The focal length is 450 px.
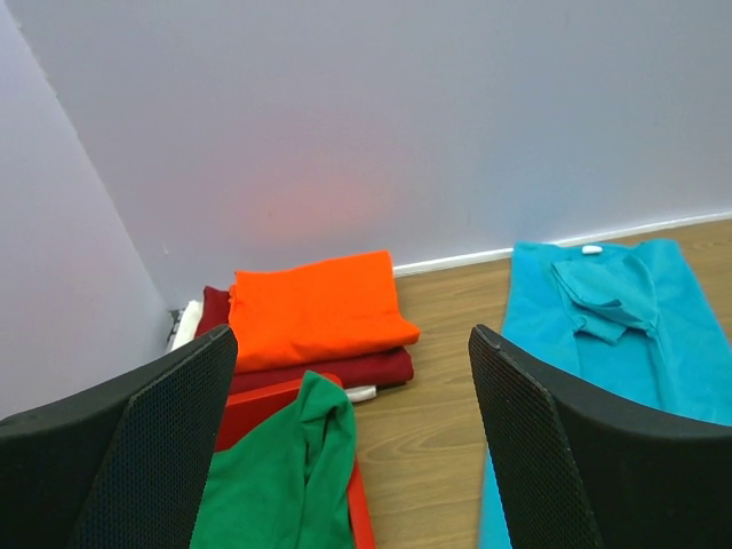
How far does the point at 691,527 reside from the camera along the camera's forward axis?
0.053 metres

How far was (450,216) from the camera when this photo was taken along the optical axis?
27.90 inches

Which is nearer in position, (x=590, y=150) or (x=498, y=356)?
(x=498, y=356)

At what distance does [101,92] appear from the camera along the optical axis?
0.557 m

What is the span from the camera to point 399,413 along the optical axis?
501 mm

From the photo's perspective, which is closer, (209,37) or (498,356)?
(498,356)

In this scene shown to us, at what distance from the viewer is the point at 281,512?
37.5 cm

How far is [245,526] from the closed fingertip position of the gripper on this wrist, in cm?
32.0

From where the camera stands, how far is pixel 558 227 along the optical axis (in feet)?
2.431

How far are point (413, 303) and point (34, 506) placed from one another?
60.8cm

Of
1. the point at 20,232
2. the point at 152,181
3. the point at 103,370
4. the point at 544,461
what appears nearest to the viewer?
the point at 544,461

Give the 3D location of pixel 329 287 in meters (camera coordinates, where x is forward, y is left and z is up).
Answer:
(0.607, 0.053, -0.010)

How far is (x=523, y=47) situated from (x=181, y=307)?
0.650 metres

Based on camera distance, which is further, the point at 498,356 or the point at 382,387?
the point at 382,387

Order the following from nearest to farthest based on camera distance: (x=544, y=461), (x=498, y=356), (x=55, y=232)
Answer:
(x=544, y=461)
(x=498, y=356)
(x=55, y=232)

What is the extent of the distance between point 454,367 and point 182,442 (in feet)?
1.536

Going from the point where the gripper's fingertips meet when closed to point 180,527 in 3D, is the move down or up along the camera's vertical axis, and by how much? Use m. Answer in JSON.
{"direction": "down", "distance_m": 0.041}

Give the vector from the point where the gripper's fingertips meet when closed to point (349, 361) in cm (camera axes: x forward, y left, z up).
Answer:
(36.3, 1.6, -7.5)

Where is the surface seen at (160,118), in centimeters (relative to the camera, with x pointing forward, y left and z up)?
(58.2, 27.3, 21.2)

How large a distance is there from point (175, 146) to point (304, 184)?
0.594ft

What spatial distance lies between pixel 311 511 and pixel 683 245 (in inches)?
26.22

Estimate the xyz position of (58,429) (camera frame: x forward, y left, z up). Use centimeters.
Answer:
(6.7, 4.7, -2.3)

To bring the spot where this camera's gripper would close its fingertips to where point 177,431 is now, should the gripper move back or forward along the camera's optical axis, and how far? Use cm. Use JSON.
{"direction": "back", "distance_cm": 4.3}

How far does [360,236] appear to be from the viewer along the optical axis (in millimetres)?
713

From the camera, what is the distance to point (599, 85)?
0.615 metres

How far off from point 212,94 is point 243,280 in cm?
25.1

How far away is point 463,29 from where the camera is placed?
0.558 meters
